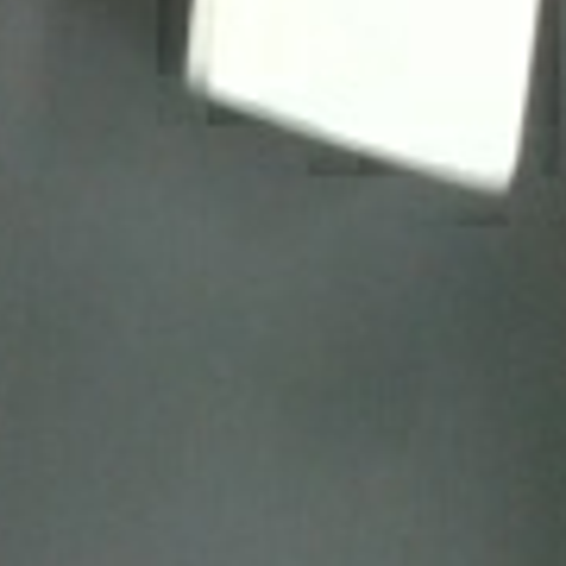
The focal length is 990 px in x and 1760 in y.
Looking at this photo, what's the depth of the point at (543, 53), in centimeters? Just the number.
12.7
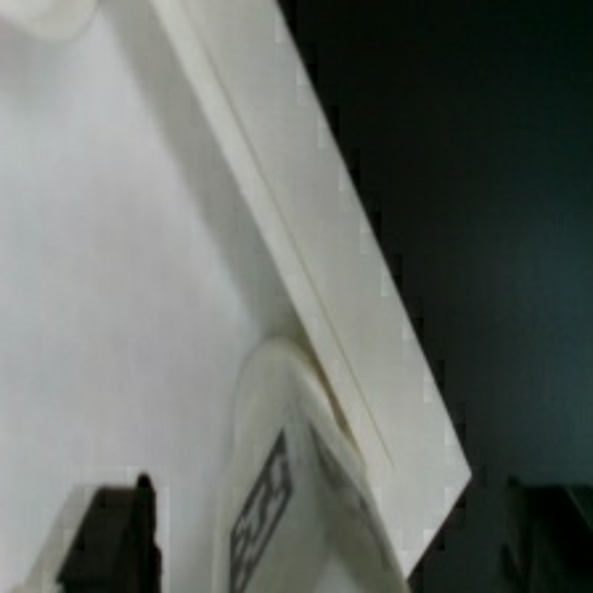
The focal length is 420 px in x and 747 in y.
Looking at this photo, what's the depth of the point at (530, 432), in centimeters? Just the number.
17.5
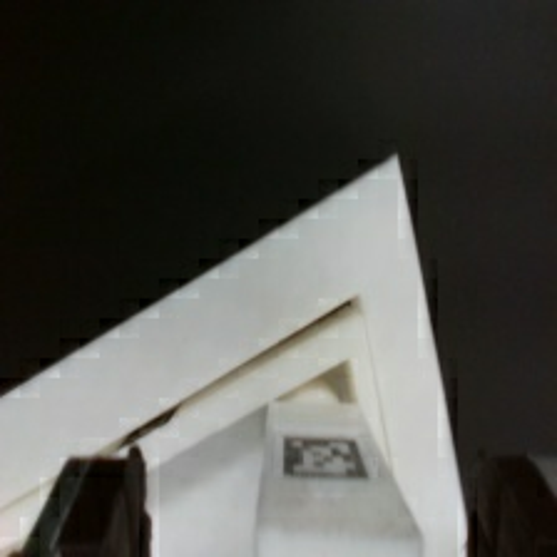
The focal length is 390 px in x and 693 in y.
Looking at this photo, what's the depth of the point at (145, 170), in centimeters? Just the number.
15.7
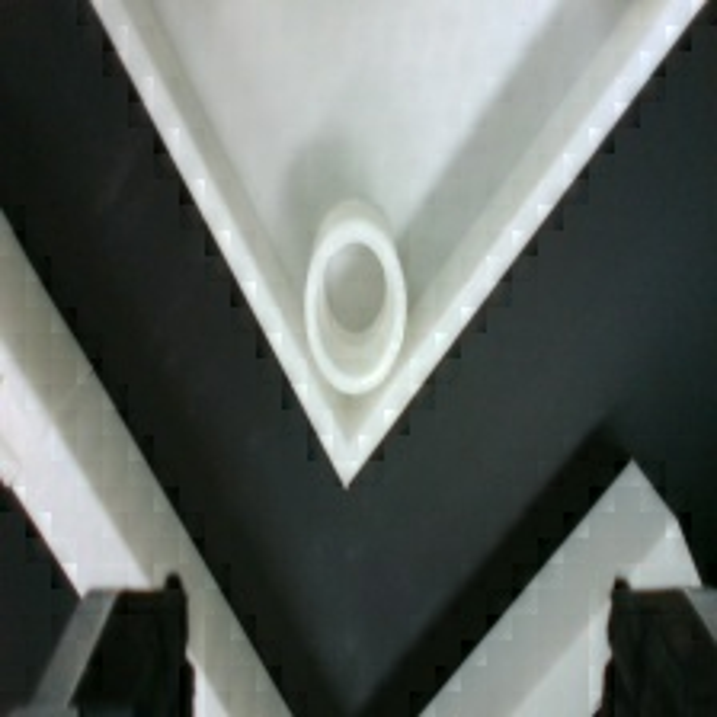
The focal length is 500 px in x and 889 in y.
Looking at this photo, what's the depth of the point at (136, 40), in centimeters? Just the number.
15.2
